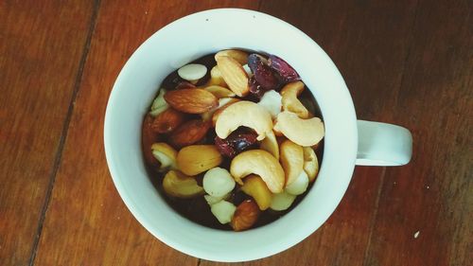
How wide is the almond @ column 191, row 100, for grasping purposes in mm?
10 millimetres
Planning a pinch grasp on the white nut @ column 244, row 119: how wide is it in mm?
21 millimetres
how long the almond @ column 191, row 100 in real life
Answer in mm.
22 millimetres
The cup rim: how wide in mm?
95 millimetres
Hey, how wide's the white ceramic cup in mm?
95 millimetres
